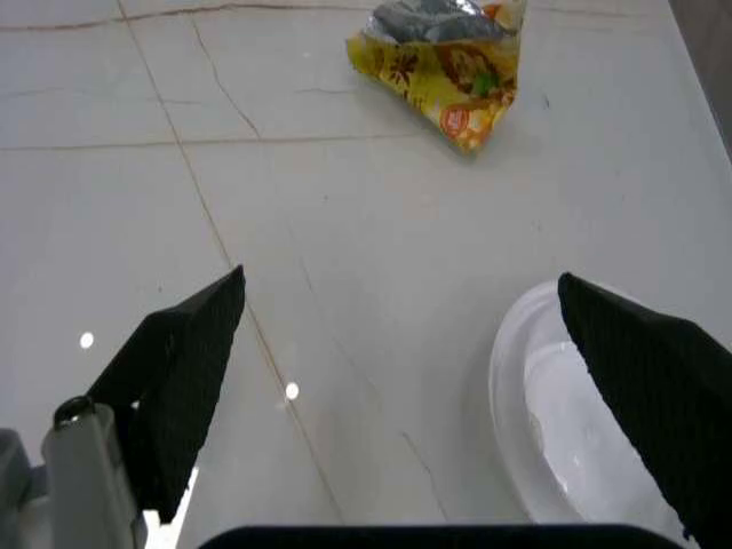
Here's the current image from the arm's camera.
Query: the depth at the counter at (x=286, y=206)?
Result: 20.7cm.
Query: When you look at this photo, can you tell me which of the two, the point at (x=431, y=389) or the shiny foil snack wrapper at (x=440, y=56), is positioned farther away from the camera that took it?
Result: The shiny foil snack wrapper at (x=440, y=56).
Query: Say which is nearer to the lens: the point at (x=86, y=436) or the point at (x=435, y=363).
Result: The point at (x=86, y=436).
